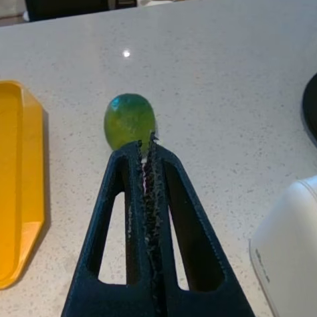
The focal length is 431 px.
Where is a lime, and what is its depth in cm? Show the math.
Position in the image: (129, 120)
Edges: (103, 118), (157, 127)
Size in pixels = √((157 − 103)² + (127 − 118)²) = 55 px
Real size ≈ 6.5 cm
Distance from the camera = focal length × real size ÷ size in pixels = 431 × 6.5 ÷ 55 = 50.9 cm
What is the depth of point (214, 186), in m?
0.522
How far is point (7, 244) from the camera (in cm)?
49.2
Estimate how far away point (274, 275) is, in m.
0.401
